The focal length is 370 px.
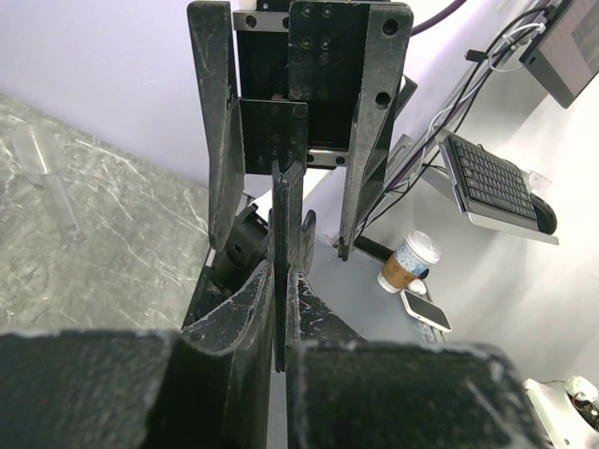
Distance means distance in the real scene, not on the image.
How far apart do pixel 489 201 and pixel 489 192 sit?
2.9 centimetres

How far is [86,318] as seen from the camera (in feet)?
1.498

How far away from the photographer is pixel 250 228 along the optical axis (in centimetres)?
52.8

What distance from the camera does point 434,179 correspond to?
0.795 m

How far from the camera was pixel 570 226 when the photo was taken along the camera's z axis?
99.7cm

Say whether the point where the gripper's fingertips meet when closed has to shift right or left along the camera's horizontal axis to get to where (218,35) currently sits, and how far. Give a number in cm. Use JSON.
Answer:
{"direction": "left", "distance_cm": 3.3}

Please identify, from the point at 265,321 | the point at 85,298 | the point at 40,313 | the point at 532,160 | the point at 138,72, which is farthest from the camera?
the point at 532,160

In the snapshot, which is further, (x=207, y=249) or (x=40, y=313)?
(x=207, y=249)

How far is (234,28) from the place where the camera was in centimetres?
19.4

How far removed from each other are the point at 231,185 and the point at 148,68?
63.3cm

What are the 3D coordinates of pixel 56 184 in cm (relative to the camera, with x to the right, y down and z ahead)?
(-39.4, -6.9, 59.1)

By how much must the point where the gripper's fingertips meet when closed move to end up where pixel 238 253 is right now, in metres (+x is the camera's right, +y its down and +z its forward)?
(-0.082, 0.022, 0.390)

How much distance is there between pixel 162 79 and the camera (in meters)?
0.711

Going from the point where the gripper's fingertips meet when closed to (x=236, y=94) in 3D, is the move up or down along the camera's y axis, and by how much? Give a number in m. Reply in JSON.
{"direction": "up", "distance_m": 0.088}

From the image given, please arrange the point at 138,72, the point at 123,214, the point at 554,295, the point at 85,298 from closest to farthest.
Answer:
the point at 85,298
the point at 123,214
the point at 138,72
the point at 554,295

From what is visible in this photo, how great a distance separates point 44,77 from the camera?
27.77 inches

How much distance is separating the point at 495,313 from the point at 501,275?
16.2 centimetres

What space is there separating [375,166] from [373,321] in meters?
0.611

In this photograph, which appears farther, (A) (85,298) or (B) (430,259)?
(B) (430,259)

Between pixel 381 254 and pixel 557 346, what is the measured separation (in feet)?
2.727

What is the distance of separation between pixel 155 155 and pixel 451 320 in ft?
3.332

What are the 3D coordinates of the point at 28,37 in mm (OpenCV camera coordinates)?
(-496, -348, 667)

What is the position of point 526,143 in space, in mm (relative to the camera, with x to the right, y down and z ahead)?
(540, -197, 859)

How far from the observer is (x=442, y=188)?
31.32 inches

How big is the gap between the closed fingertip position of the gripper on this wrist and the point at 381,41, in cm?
11.6

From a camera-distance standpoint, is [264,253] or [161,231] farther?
[161,231]

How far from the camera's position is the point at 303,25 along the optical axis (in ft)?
0.608
